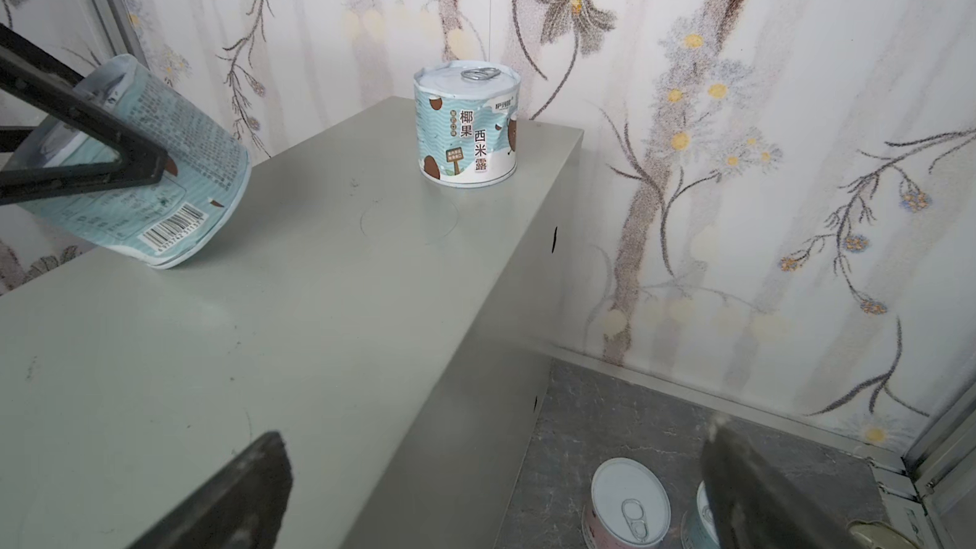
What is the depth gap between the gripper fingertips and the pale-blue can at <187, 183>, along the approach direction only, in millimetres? 116
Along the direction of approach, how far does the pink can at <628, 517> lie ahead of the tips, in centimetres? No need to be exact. 17
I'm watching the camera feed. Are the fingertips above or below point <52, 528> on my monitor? Above.
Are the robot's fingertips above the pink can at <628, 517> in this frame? Yes.
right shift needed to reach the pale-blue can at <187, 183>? No.
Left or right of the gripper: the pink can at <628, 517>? right
